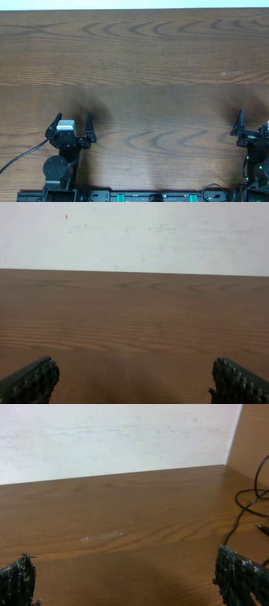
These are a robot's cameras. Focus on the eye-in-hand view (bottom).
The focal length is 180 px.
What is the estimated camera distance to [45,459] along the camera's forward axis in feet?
1.762

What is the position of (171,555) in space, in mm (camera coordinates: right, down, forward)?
(64, 88, 325)

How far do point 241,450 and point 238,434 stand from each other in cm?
6.2

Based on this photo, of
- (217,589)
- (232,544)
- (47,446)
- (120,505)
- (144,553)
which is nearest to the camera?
(217,589)

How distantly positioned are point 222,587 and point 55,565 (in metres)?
0.277

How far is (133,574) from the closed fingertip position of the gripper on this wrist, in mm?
207

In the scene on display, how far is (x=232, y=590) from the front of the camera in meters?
0.078

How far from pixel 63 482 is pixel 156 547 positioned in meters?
0.382

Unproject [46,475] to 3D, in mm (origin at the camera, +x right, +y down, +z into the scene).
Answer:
(-283, -95, 563)

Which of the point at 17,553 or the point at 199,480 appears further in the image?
the point at 199,480

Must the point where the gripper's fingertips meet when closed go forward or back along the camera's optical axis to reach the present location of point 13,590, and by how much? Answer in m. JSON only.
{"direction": "back", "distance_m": 0.019}

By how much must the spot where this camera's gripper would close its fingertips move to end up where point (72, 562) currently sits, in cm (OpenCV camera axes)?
(-9.6, 6.3, 20.6)

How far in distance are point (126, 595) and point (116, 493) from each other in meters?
0.300

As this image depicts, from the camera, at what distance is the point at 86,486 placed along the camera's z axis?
544 mm

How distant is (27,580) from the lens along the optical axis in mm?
85

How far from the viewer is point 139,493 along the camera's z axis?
20.12 inches

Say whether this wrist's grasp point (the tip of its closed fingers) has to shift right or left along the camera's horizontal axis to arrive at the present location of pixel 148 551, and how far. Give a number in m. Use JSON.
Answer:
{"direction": "right", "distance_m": 0.033}

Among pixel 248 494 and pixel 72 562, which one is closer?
pixel 72 562

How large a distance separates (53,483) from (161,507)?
34.0 centimetres

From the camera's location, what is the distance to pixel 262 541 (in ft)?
1.193

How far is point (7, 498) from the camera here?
470mm

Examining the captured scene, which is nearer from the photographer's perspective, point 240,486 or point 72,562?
point 72,562

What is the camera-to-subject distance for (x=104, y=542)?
13.58 inches

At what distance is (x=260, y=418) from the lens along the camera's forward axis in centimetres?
58.1

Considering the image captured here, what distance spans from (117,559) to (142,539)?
69 millimetres

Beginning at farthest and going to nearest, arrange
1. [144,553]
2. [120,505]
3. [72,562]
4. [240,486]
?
[240,486], [120,505], [144,553], [72,562]

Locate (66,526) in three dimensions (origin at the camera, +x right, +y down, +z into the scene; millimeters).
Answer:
(-145, 46, 380)
